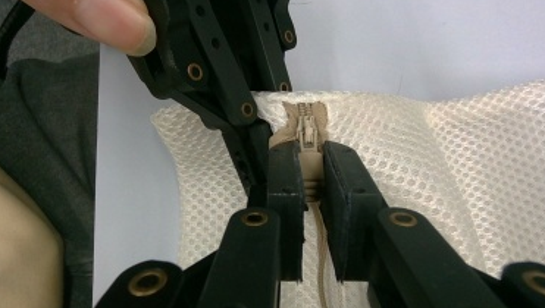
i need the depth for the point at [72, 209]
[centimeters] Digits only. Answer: 24.0
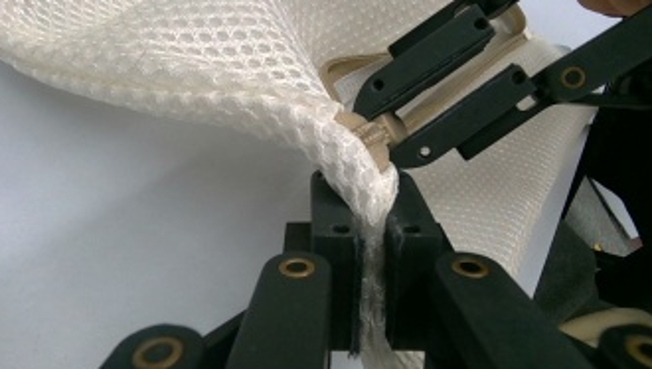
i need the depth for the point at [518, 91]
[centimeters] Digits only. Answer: 10.5
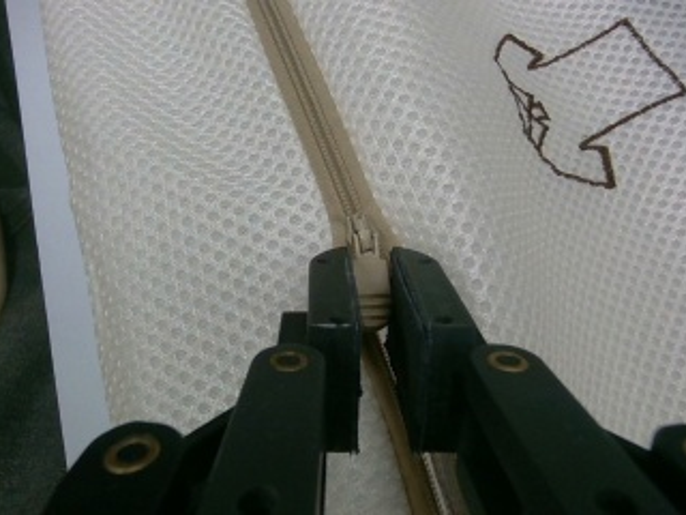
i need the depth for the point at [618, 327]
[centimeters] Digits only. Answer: 13.3
